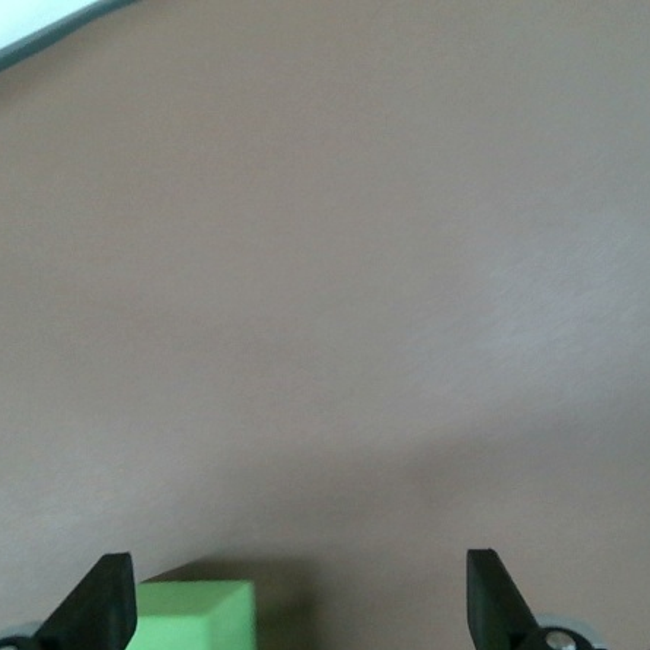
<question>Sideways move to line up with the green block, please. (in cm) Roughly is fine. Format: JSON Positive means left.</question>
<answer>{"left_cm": 5}</answer>
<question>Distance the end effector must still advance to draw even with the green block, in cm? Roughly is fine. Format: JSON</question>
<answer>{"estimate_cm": 5}</answer>
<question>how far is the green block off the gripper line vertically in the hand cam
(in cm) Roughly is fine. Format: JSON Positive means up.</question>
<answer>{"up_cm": -6}</answer>
